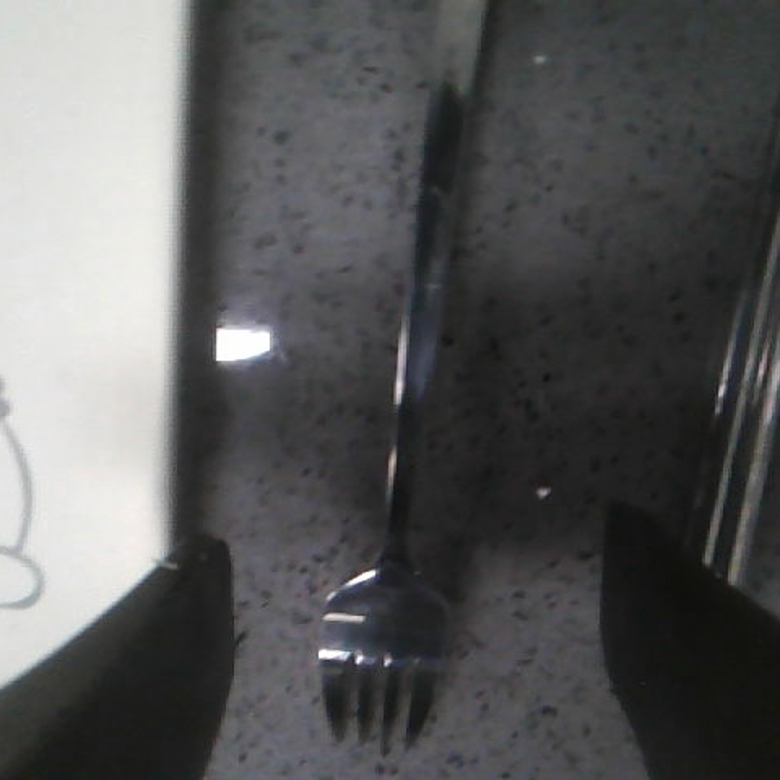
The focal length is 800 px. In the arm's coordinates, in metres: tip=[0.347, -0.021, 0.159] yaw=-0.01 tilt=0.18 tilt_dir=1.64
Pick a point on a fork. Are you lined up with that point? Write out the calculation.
Fork: pixel (384, 624)
Where the gripper would land: (427, 495)
Error right in the image ~ -0.010 m
Error up in the image ~ -0.025 m
Image right, in the arm's axes = (cos(yaw), sin(yaw)) = (cos(-0.01), sin(-0.01)) = (1.000, -0.010)
Image up, in the arm's axes = (-sin(yaw), cos(yaw)) = (0.010, 1.000)
Move = error right * image right + error up * image up = -0.010 * (1.000, -0.010) + (-0.025) * (0.010, 1.000) = (-0.010, -0.025) m
Goal = tip + move = (0.347, -0.021) + (-0.010, -0.025) = (0.337, -0.046) m
Distance to move = sqrt((-0.010)**2 + (-0.025)**2) = 0.027 m
Lined up (within 0.02 m)? 0.027 >= 0.02, so no
